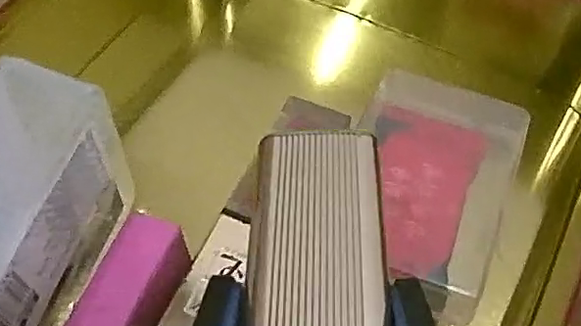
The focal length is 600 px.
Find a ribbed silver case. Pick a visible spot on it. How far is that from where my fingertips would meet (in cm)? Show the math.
Where the fingertips would meet: at (322, 274), depth ≈ 12.9 cm
Ribbed silver case: at (317, 300), depth ≈ 10.6 cm
Forward = object depth − fingertip depth = 10.6 − 12.9 = -2.3 cm
Right of the fingertips ≈ -0.1 cm
Down from the fingertips ≈ -0.2 cm
Distance = √(forward² + right² + down²) = √((-2.3)² + (-0.1)² + (-0.2)²) = 2.3 cm
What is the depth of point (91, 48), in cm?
23.9
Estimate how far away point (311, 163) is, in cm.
12.8
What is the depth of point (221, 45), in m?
0.27
